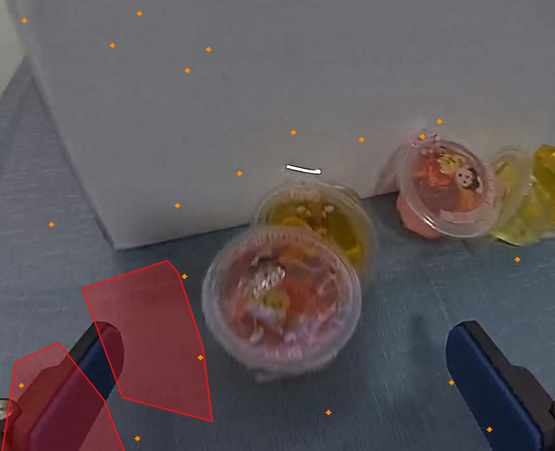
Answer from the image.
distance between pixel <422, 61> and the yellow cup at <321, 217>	6.3cm
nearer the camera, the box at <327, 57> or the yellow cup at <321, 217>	the box
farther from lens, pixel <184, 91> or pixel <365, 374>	pixel <365, 374>
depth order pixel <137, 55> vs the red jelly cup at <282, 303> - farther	the red jelly cup at <282, 303>
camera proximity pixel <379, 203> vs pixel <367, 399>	pixel <367, 399>
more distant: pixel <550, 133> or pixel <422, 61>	pixel <550, 133>
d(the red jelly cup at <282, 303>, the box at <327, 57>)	7.4cm
